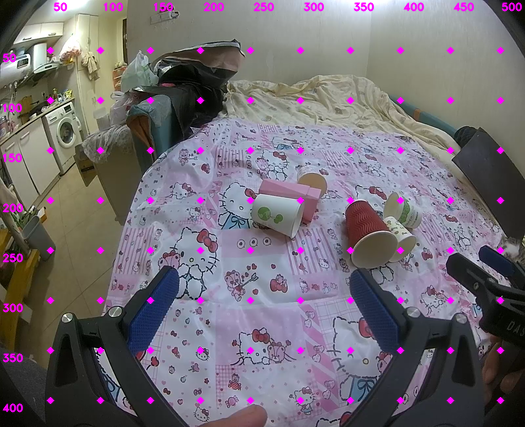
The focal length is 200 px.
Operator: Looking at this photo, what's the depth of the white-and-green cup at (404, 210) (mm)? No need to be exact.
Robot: Approximately 347 millimetres.
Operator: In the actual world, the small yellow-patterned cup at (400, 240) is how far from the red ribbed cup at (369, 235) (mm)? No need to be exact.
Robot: Roughly 79 millimetres.
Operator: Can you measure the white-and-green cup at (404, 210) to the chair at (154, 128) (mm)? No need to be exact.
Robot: I get 601 millimetres.
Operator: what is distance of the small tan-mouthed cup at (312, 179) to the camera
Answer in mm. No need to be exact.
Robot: Around 419 millimetres.
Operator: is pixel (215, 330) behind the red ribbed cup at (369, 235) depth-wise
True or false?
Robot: false
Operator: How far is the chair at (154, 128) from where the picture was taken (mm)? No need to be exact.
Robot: It's 419 millimetres away.
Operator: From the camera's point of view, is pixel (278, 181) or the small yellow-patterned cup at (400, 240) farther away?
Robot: pixel (278, 181)
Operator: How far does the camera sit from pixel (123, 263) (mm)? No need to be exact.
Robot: The camera is 290 millimetres from pixel (123, 263).
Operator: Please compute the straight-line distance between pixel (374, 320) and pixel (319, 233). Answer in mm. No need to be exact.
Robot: I get 311 millimetres.
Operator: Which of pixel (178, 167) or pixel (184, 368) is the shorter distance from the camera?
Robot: It looks like pixel (184, 368) is nearer.
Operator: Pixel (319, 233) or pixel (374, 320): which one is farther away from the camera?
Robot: That would be pixel (319, 233).
